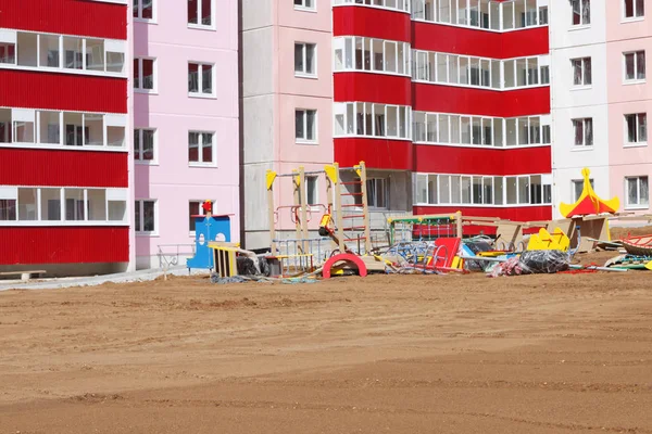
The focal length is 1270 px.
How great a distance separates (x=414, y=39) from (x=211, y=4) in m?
11.4

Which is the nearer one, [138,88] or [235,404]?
[235,404]

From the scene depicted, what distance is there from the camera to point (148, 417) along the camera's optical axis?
10.3 meters

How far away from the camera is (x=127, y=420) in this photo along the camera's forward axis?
10.2 m

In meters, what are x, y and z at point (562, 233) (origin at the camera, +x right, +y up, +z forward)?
(6.97, -0.50, 37.31)

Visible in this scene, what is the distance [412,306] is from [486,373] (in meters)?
10.9

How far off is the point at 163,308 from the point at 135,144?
26.0 meters

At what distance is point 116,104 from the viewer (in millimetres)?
46875

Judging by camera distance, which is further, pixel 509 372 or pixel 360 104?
pixel 360 104

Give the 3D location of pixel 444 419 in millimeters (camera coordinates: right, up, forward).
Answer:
(927, -1579, 9867)

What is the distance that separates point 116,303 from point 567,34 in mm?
39423

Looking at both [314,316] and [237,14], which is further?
[237,14]

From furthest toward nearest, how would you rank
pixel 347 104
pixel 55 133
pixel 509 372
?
pixel 347 104 → pixel 55 133 → pixel 509 372

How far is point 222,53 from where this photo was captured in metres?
51.8

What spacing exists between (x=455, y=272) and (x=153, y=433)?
26473 millimetres

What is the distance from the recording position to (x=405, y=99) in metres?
57.1

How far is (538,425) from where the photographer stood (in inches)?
372

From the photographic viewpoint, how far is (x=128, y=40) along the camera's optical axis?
155ft

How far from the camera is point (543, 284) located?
28422 millimetres

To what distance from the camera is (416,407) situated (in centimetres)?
1049

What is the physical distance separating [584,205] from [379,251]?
7.63 meters

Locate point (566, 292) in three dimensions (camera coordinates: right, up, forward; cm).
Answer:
(490, -154, 2580)

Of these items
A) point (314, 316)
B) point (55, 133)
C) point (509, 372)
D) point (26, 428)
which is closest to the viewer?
point (26, 428)
